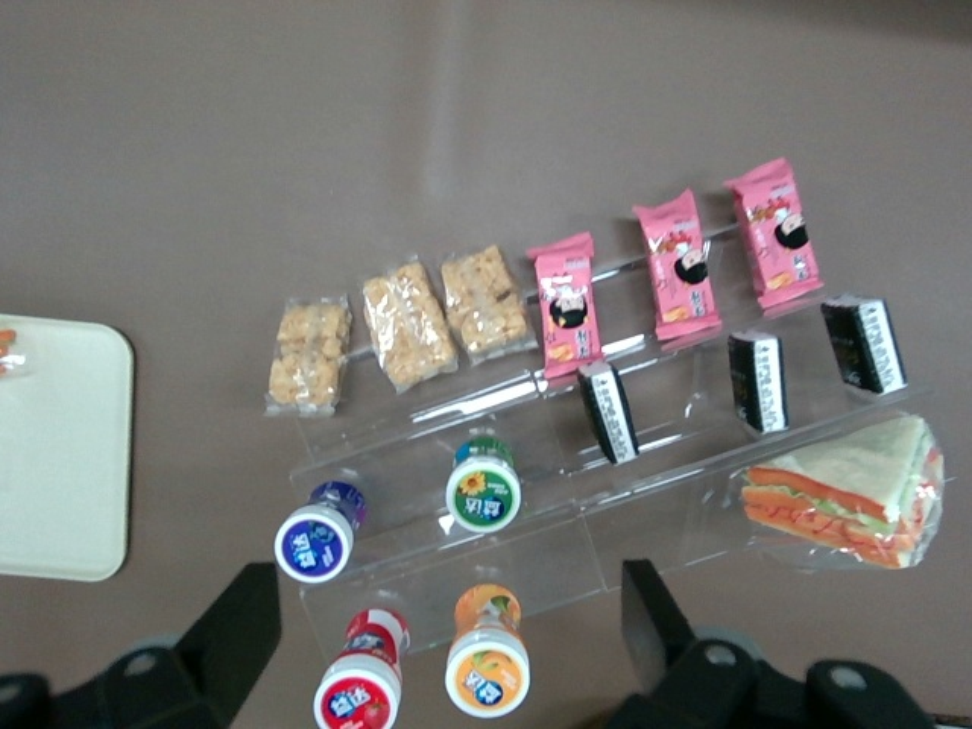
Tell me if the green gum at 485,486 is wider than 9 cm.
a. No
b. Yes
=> a.
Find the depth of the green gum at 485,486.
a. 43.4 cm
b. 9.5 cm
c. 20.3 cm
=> a.
